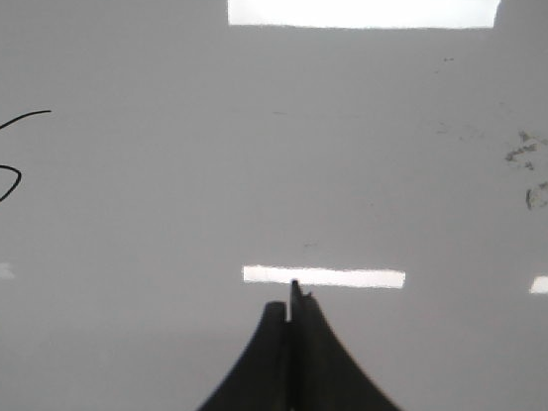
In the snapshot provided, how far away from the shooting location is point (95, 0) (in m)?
0.379

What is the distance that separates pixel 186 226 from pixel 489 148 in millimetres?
223

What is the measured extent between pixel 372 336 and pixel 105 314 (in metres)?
0.180

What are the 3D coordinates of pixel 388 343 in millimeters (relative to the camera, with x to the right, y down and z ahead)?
(76, 92, 325)

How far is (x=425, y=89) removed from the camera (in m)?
0.360

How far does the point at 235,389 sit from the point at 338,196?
0.276 meters

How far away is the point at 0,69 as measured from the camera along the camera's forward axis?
370mm

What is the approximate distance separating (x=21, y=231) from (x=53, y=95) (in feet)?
0.334

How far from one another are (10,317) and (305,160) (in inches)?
8.96

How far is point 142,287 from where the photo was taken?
1.103ft

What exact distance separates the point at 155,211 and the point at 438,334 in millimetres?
211

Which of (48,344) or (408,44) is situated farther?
(408,44)

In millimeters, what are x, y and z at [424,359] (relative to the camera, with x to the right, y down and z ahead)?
(99, 102, 322)

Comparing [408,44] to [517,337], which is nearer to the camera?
[517,337]

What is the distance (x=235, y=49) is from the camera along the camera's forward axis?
370 millimetres

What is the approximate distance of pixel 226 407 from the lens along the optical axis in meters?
0.072

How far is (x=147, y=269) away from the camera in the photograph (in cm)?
33.9

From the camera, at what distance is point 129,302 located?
0.335m

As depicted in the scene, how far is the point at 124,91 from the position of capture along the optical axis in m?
0.365

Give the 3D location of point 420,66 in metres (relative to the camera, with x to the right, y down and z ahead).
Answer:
(0.110, -0.104, 0.364)

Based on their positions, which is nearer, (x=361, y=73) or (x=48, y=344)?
(x=48, y=344)
